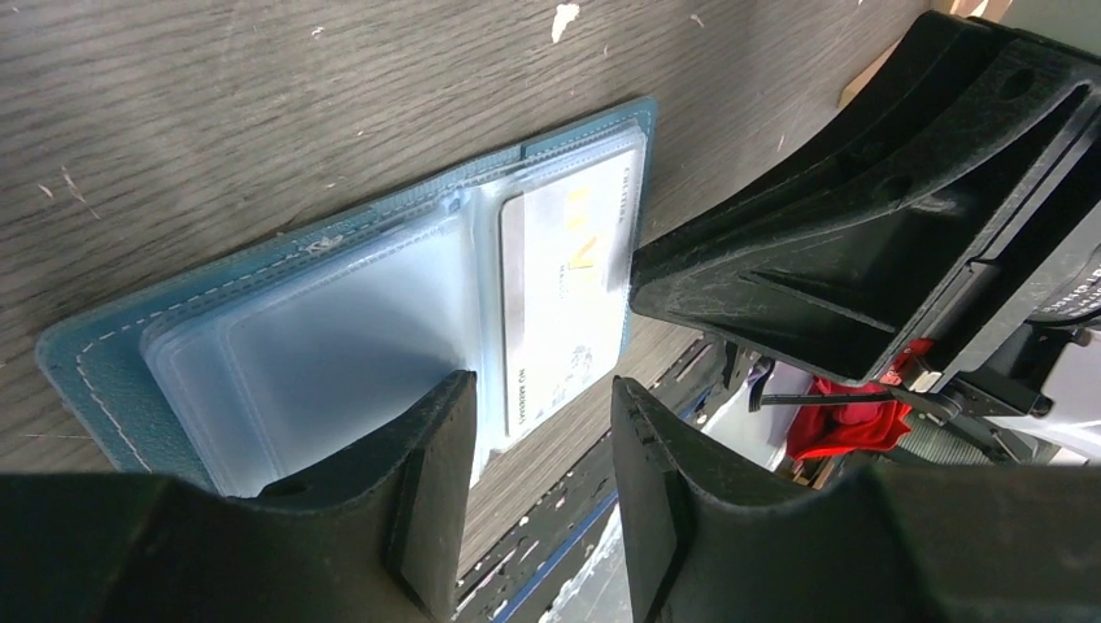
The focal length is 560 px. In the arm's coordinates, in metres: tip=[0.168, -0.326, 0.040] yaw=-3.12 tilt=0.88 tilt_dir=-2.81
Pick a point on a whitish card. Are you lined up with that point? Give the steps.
Whitish card: pixel (565, 292)
Spot straight below the gripper: (494, 354)
Gap right in the picture ≈ 0.028 m
Gap up in the picture ≈ 0.007 m
Picture right, in the arm's axes = (cos(yaw), sin(yaw)) = (cos(-3.12), sin(-3.12)) = (-1.000, -0.022)
Picture up, in the arm's axes = (-sin(yaw), cos(yaw)) = (0.022, -1.000)
Move = gap right × picture right + gap up × picture up = 0.028 × (-1.000, -0.022) + 0.007 × (0.022, -1.000) = (-0.028, -0.008) m
New position = tip + move = (0.168, -0.326) + (-0.028, -0.008) = (0.140, -0.334) m
Length of the move = √((-0.028)² + (-0.008)²) = 0.029 m
Lined up (within 0.02 m)? 0.029 ≥ 0.02, so no
